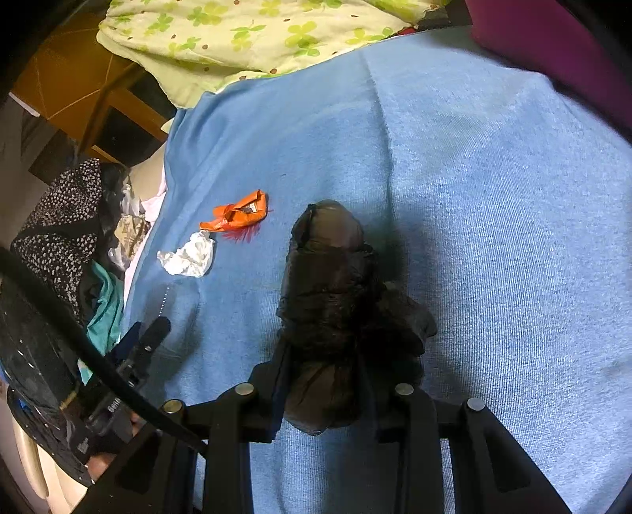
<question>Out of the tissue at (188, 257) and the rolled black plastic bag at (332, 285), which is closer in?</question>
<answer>The rolled black plastic bag.</answer>
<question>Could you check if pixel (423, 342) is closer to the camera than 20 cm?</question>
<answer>Yes.</answer>
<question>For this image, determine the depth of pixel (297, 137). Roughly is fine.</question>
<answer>Approx. 24 cm.</answer>
